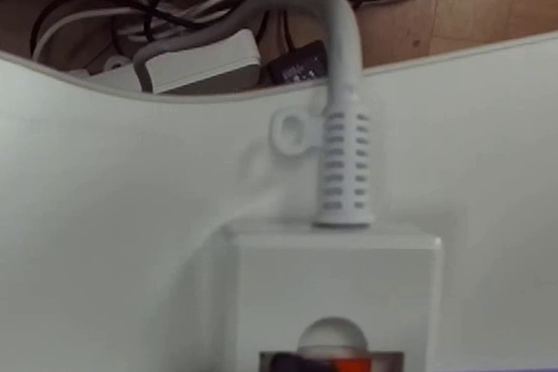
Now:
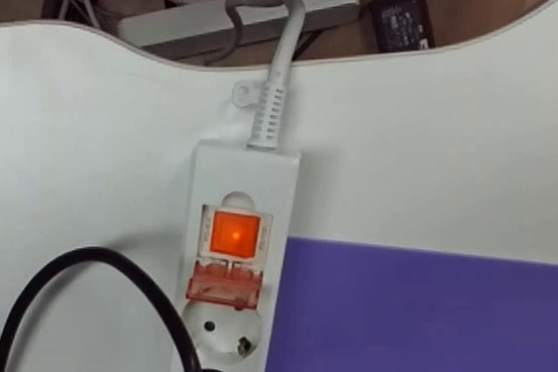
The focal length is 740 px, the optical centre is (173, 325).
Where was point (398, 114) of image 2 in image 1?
[549, 139]
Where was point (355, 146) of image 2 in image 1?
[483, 203]
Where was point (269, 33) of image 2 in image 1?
hidden
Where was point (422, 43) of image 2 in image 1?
hidden
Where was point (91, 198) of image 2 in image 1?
[14, 358]
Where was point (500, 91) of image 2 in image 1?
out of view
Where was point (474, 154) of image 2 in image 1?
out of view
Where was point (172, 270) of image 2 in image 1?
out of view
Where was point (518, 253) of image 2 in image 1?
out of view
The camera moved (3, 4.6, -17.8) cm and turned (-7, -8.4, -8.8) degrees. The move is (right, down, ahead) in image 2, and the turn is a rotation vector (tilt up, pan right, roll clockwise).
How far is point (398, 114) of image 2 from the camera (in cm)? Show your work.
In image 1: (549, 139)
Lens distortion: small
Corrected for the turn = (549, 139) rotated by (7, 8.4, 8.8) degrees = (751, 94)
Parallax in x = 751 - 398 = 353 px
Pixels from centre = 751 - 173 = 578 px
Depth = (focal length * move right - pixels from centre * move ahead) / parallax = (740 * 3 - 578 * (-17.8)) / 353 = (2220 - (-10288.4)) / 353 = 12508.4 / 353 = 35.4 cm
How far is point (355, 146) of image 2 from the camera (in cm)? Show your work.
In image 1: (483, 203)
Lens distortion: small
Corrected for the turn = (483, 203) rotated by (7, 8.4, 8.8) degrees = (654, 158)
Parallax in x = 654 - 355 = 299 px
Pixels from centre = 654 - 173 = 481 px
Depth = (focal length * move right - pixels from centre * move ahead) / parallax = (740 * 3 - 481 * (-17.8)) / 299 = (2220 - (-8561.8)) / 299 = 10781.8 / 299 = 36.1 cm
